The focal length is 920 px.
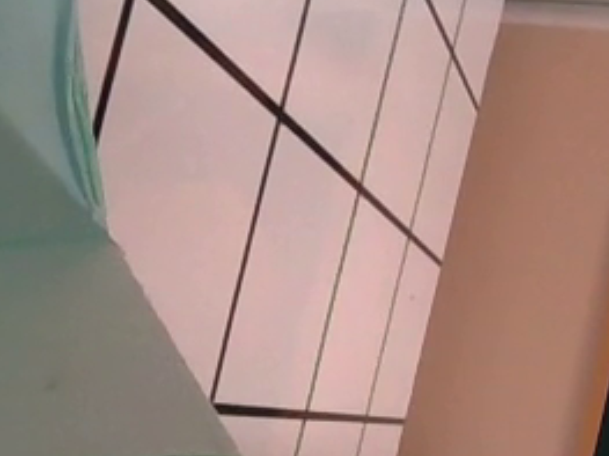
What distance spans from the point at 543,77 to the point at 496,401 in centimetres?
22.4

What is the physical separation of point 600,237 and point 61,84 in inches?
19.63

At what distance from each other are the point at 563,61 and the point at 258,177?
414 millimetres

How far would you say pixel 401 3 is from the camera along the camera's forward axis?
1.354 ft

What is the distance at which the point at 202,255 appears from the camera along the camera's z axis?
0.27m

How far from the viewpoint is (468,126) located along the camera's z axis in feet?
1.92

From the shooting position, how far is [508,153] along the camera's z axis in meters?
0.65

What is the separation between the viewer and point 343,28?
352mm

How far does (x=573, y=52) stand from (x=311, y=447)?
14.77 inches

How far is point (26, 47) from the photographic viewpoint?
179 millimetres

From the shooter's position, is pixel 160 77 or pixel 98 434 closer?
pixel 98 434

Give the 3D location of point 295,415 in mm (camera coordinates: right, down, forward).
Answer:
(-4, 78, 378)

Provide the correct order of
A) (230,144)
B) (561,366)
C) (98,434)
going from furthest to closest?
(561,366)
(230,144)
(98,434)

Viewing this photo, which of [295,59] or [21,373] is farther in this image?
[295,59]

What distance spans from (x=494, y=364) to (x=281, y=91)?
0.36 meters

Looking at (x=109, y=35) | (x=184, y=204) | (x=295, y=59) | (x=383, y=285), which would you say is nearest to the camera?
(x=109, y=35)

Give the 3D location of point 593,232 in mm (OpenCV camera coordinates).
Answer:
(188, 4, 625)

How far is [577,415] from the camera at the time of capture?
0.60 meters

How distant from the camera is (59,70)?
0.620 feet

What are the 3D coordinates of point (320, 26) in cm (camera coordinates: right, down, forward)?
(0.5, -7.0, 32.9)

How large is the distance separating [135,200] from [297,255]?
12.1 cm

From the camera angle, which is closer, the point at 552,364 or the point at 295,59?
the point at 295,59

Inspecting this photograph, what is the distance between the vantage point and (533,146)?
25.50 inches
